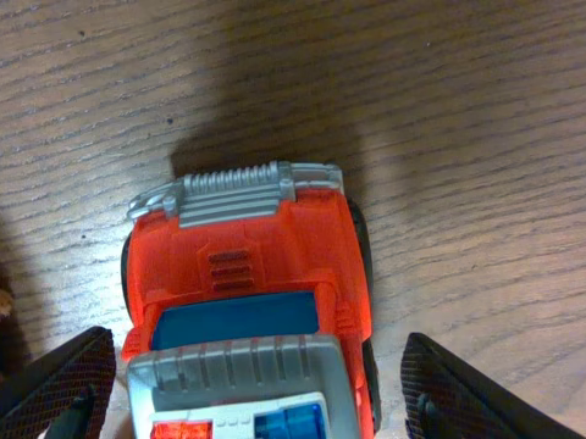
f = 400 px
Prompt: How far does the surface at (414, 343) lie from the point of view of this shot? Report lengths in centimeters. Format: JSON
Response: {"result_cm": 9.2}

Prompt: Let me know the depth of the surface at (559, 116). Report lengths in centimeters. Format: JSON
Response: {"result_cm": 11.8}

Prompt: Give me the depth of the red truck near (245, 274). Report lengths in centimeters. Format: JSON
Response: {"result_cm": 8.3}

